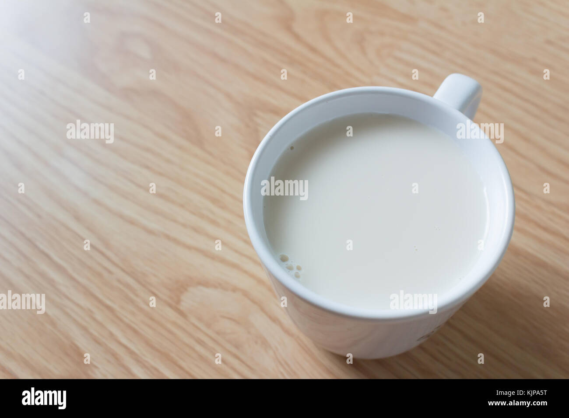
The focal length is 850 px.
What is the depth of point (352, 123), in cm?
30.2
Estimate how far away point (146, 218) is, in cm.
33.2
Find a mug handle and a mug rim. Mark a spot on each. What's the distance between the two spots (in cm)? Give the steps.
Mug handle: pixel (460, 94), depth ≈ 29.1 cm
Mug rim: pixel (356, 311), depth ≈ 24.8 cm
Difference across the image ≈ 7.9 cm
Depth difference = 29.1 − 24.8 = 4.3 cm
Straight-line distance = √(difference across the image² + depth difference²) = √(7.9² + 4.3²) = 9.0 cm
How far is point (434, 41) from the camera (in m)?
0.361
